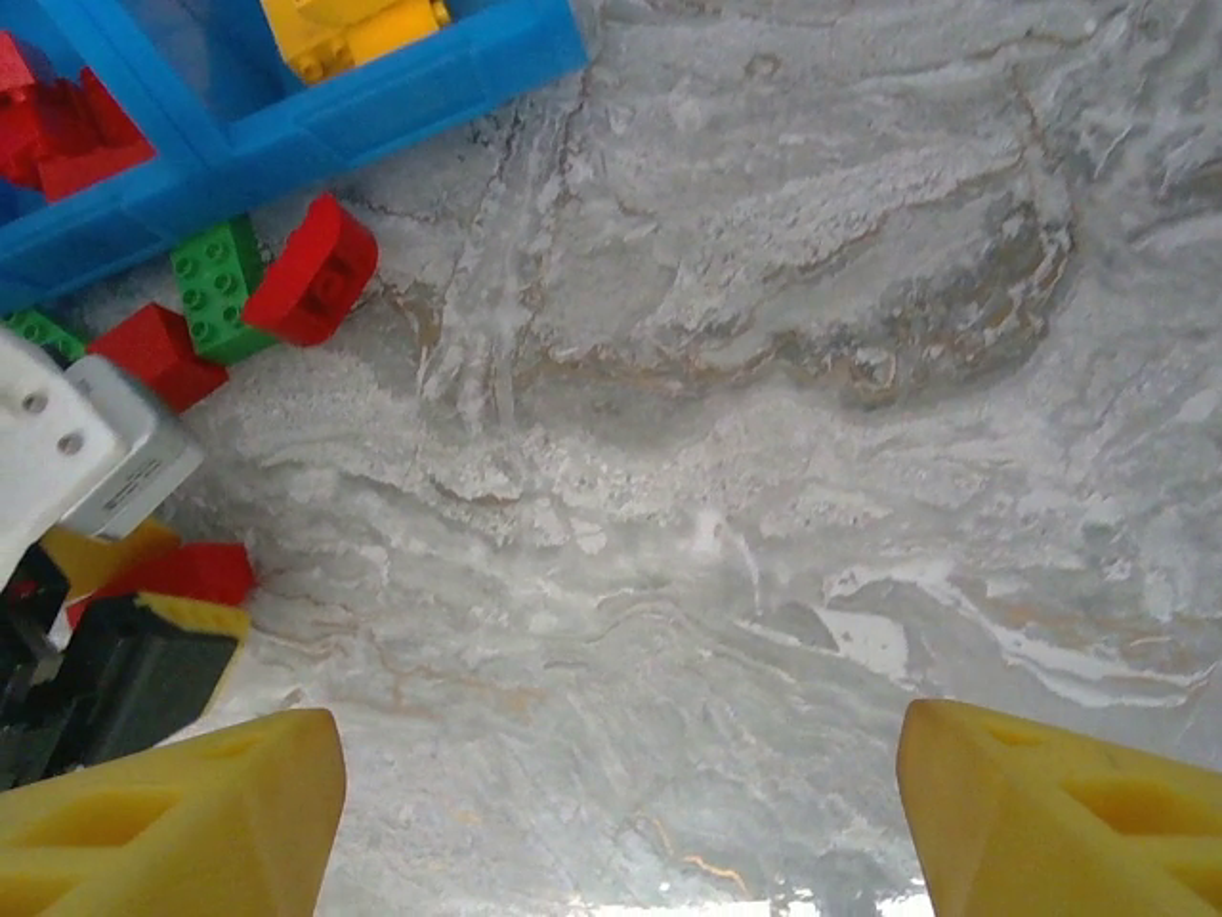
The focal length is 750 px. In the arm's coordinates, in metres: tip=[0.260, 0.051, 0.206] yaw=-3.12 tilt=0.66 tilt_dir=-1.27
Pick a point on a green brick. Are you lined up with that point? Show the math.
Green brick: pixel (226, 285)
Spot straight below the gripper: (726, 647)
Gap right in the picture ≈ -0.206 m
Gap up in the picture ≈ 0.153 m
Picture right, in the arm's axes = (cos(yaw), sin(yaw)) = (cos(-3.12), sin(-3.12)) = (-1.000, -0.022)
Picture up, in the arm's axes = (-sin(yaw), cos(yaw)) = (0.022, -1.000)
Move = gap right * picture right + gap up * picture up = -0.206 * (-1.000, -0.022) + 0.153 * (0.022, -1.000) = (0.209, -0.148) m
Goal = tip + move = (0.260, 0.051) + (0.209, -0.148) = (0.469, -0.097) m
Length of the move = sqrt(0.209^2 + (-0.148)^2) = 0.256 m
Lined up (within 0.02 m)? 0.256 >= 0.02, so no
